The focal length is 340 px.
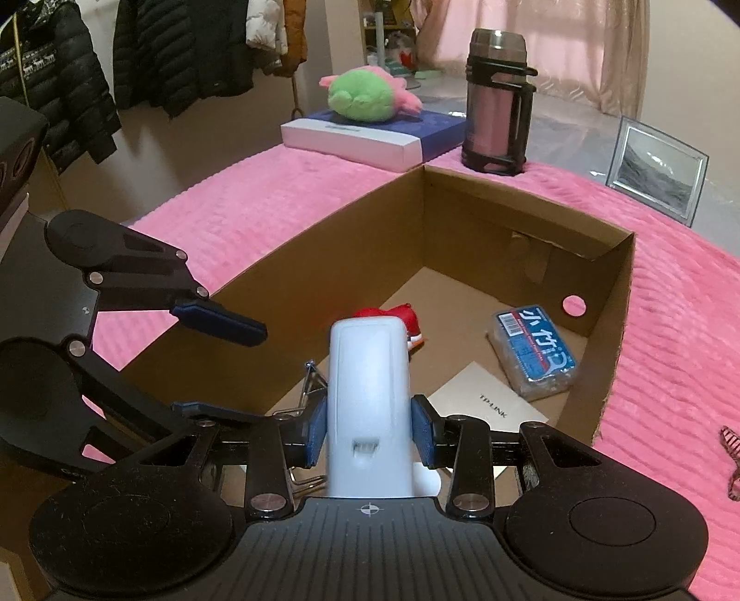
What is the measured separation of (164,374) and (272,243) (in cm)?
30.2

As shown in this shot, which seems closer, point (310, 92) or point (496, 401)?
point (496, 401)

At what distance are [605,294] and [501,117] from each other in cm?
42.6

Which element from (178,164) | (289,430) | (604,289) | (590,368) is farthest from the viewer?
(178,164)

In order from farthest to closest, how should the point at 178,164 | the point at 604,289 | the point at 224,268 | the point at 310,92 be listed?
the point at 310,92 > the point at 178,164 > the point at 224,268 > the point at 604,289

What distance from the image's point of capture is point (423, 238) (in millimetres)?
367

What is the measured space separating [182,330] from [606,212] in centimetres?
58.4

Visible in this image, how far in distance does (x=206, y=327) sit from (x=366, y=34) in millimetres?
2043

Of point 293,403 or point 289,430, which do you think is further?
point 293,403

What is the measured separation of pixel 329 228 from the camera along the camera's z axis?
25.5 cm

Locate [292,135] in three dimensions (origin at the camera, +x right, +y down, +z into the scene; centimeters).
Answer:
(-17.1, -42.4, 71.4)

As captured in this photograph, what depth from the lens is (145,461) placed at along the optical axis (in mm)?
63

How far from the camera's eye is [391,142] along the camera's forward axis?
0.571 m

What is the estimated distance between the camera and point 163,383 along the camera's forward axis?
7.24 inches

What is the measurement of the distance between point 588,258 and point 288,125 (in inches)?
28.43

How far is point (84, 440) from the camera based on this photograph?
79mm

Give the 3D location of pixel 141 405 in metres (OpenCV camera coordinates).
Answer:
(-0.082, 0.032, 0.105)

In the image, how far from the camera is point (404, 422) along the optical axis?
0.132 m

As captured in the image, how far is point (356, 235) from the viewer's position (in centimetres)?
28.2

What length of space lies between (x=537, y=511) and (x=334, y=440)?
9.2 centimetres

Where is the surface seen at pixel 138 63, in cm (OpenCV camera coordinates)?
(-77.7, -87.0, 73.5)

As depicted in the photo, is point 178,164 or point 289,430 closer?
point 289,430

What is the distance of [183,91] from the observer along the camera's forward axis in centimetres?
77.7
